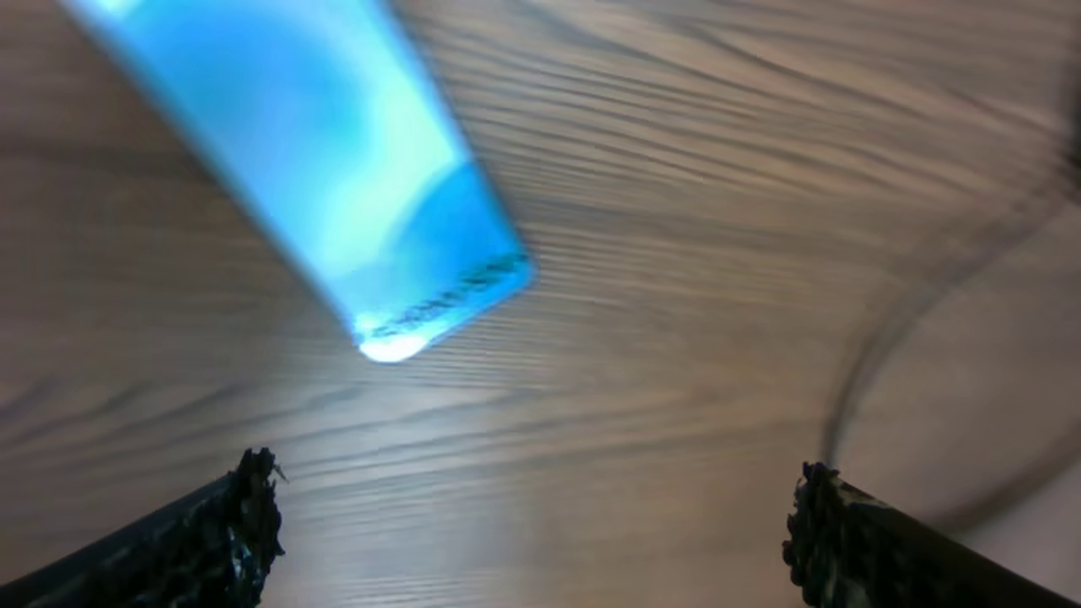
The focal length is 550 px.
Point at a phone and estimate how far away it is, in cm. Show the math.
Location: (287, 81)
Endpoints: (234, 194), (410, 44)
Size in pixels = sqrt((410 - 234)**2 + (194 - 44)**2) = 231 px
True size ~ 7.9 cm
Depth = focal length * true size / size in pixels = 550 * 7.9 / 231 = 18.8 cm
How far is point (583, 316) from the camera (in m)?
0.25
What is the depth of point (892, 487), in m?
0.37
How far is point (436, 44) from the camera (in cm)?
18.7
